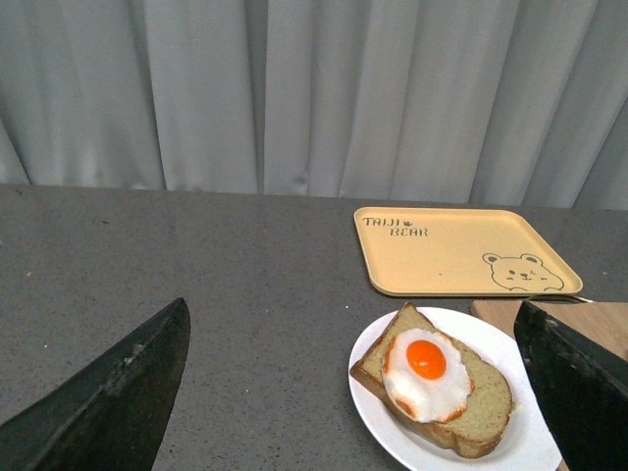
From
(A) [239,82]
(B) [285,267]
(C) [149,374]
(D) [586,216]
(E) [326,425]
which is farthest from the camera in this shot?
(D) [586,216]

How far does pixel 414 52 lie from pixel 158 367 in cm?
64.7

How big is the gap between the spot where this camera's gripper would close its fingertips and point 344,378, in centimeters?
33.2

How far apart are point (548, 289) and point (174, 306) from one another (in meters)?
0.58

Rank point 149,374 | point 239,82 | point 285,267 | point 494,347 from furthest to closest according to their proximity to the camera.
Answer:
point 239,82 > point 285,267 > point 494,347 > point 149,374

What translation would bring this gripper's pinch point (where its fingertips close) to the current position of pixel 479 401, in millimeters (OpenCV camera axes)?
(137, 119, 239)

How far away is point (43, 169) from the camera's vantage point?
2.388 ft

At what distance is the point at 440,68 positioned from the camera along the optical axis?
62.2 centimetres

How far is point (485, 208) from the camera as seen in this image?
74.8cm

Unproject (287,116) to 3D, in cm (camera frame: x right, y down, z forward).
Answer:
(-4.4, -21.0, 65.9)

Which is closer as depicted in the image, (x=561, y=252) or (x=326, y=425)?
(x=326, y=425)

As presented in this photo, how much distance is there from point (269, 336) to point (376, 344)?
0.14 meters

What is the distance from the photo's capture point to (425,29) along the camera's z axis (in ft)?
1.94

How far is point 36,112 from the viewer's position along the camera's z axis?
667mm

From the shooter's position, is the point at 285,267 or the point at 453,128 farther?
the point at 453,128

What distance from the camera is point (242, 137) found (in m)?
0.69

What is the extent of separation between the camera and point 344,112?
2.183 feet

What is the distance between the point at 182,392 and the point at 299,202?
16.83 inches

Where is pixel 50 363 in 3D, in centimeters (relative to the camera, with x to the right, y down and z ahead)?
(-27.4, 12.7, 40.4)

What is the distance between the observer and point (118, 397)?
68mm

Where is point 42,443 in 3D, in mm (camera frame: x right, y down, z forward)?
(-39, 29, 56)

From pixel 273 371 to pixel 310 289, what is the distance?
0.461 feet

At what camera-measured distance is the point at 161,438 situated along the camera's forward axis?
8.6cm

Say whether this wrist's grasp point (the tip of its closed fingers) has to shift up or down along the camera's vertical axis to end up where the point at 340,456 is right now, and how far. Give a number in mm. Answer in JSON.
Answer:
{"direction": "down", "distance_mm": 167}

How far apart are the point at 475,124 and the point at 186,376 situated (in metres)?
0.60

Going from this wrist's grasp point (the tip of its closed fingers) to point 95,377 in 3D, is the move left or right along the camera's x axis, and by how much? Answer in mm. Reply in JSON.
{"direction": "left", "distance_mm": 47}

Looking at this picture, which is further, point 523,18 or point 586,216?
point 586,216
